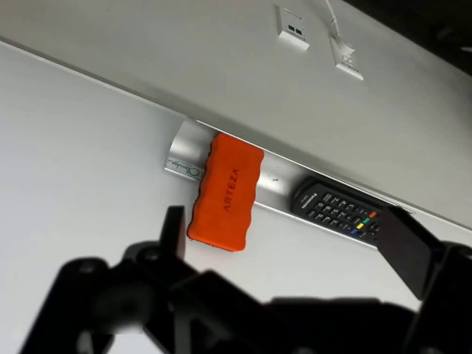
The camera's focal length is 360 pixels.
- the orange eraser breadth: 5.6 cm
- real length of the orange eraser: 11.1 cm
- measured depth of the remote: 41.1 cm
